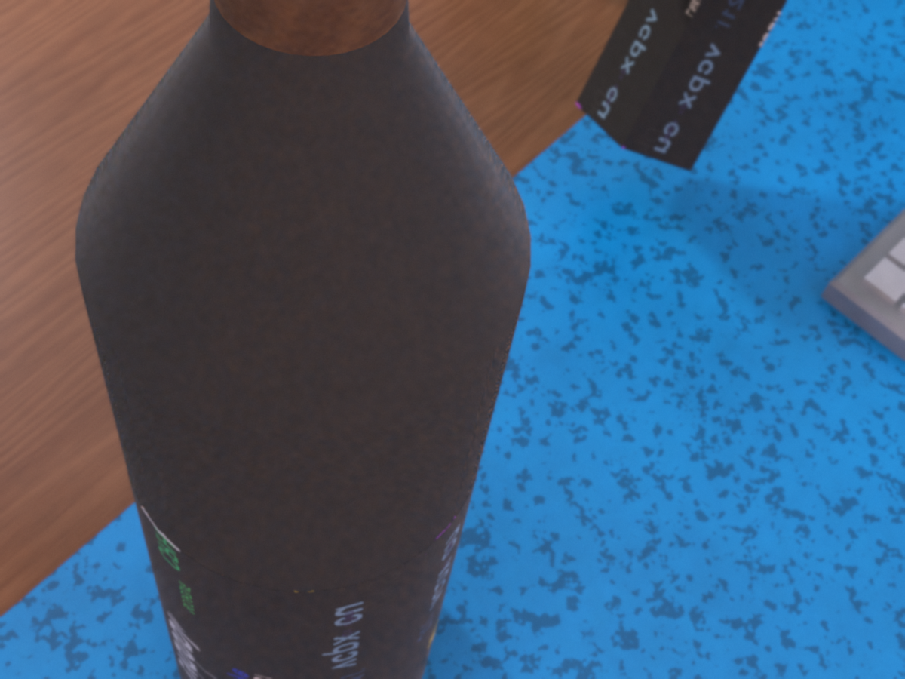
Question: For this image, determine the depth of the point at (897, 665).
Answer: Roughly 0.459 meters

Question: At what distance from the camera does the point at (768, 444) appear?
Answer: Roughly 0.502 meters

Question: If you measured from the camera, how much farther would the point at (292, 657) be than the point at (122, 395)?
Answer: Roughly 0.083 meters

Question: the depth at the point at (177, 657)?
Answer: Roughly 0.396 meters

